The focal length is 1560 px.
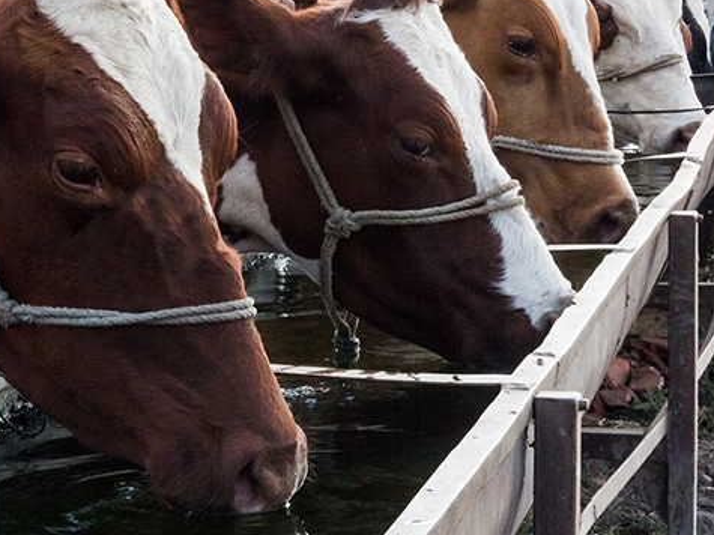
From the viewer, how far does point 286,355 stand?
5.46 m

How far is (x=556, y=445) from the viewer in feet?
8.24

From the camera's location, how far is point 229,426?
8.90 feet

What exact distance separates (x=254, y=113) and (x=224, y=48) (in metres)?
0.19

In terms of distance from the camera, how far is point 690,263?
4139 mm

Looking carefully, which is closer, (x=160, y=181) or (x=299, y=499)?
(x=160, y=181)

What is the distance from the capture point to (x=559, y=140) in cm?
490

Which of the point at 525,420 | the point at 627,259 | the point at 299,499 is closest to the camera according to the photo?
the point at 525,420

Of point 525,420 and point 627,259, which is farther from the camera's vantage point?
point 627,259

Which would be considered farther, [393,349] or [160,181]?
[393,349]

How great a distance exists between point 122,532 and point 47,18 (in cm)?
157

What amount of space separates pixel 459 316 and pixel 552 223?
955mm

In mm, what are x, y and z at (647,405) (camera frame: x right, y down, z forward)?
(1053, 499, 5716)

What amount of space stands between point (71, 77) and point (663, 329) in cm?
400

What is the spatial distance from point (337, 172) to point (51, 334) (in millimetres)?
1338

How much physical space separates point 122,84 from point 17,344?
535mm

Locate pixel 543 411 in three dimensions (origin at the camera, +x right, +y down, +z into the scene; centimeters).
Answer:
(30, 23, 251)

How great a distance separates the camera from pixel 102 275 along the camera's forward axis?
9.15 feet

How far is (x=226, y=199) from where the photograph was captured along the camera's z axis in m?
4.20

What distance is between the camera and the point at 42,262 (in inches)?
111

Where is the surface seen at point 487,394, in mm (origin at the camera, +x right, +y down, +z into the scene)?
(424, 413, 5093)

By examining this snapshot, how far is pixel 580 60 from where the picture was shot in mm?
5008

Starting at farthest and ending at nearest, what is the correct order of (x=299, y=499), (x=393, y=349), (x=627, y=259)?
(x=393, y=349) > (x=299, y=499) > (x=627, y=259)
